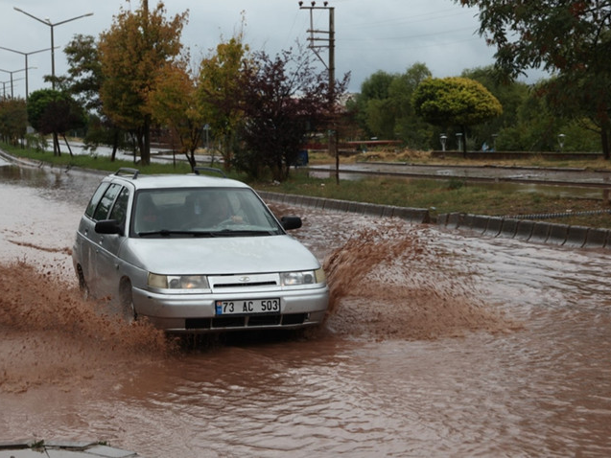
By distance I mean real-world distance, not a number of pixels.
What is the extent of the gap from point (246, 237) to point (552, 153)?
38.3 metres

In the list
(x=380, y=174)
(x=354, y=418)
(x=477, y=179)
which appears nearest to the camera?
(x=354, y=418)

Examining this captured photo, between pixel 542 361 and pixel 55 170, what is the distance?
1733 inches

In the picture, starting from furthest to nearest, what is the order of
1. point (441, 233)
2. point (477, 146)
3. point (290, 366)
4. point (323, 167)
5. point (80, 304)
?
point (477, 146) → point (323, 167) → point (441, 233) → point (80, 304) → point (290, 366)

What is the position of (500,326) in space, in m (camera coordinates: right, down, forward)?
(1.74, 0.87, 8.57)

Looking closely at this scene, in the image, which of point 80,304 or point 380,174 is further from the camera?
point 380,174

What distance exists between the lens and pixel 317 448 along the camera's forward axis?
528 centimetres

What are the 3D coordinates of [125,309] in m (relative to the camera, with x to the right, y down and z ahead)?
(-1.50, 0.67, 8.02)

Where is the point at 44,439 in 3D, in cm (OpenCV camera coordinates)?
(-142, 115, 528)

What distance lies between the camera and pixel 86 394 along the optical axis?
644 cm

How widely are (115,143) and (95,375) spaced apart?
4558cm

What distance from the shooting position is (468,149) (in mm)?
60015

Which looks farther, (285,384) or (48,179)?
(48,179)

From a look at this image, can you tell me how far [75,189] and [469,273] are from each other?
21.1 metres

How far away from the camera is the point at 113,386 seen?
6.63 m

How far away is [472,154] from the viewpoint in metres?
49.5

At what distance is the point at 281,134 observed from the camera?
30.4 meters

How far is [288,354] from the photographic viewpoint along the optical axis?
7.58 metres

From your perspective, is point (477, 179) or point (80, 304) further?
point (477, 179)

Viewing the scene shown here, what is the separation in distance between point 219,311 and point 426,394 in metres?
1.83

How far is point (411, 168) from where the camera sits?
43.3 meters

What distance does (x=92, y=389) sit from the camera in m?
6.56

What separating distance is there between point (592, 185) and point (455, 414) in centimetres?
2298
